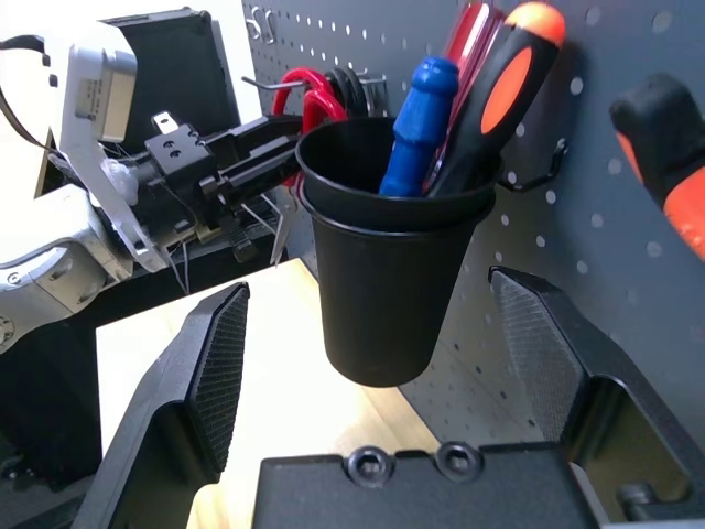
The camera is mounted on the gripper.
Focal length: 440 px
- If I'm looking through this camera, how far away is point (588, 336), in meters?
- ~0.088 m.
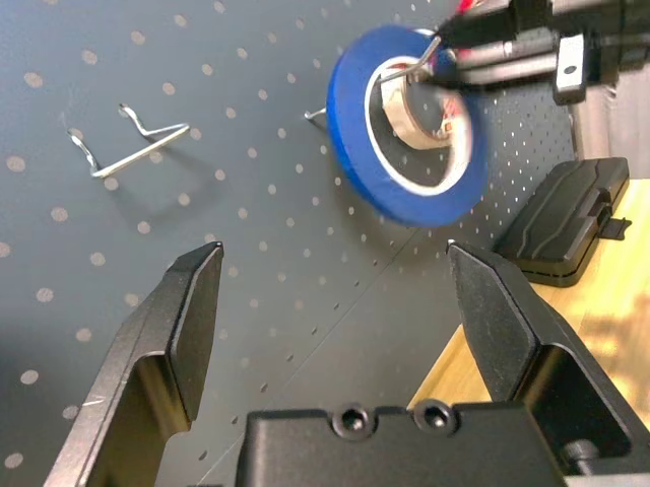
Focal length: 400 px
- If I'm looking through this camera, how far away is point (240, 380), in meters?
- ~0.237 m.
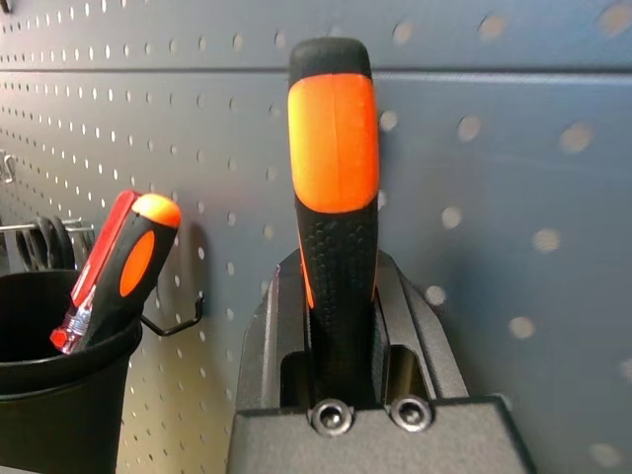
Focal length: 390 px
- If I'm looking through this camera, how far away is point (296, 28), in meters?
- ~0.141 m.
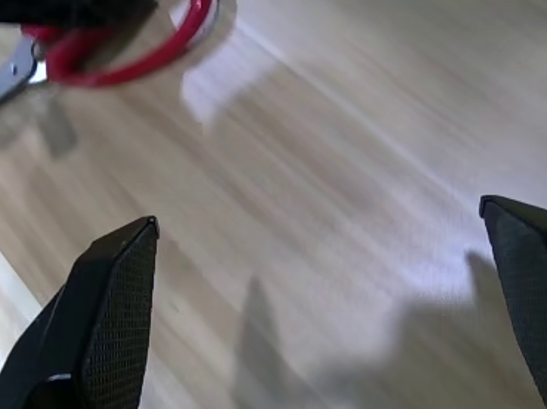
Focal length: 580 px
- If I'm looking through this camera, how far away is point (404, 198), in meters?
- ~0.216 m.
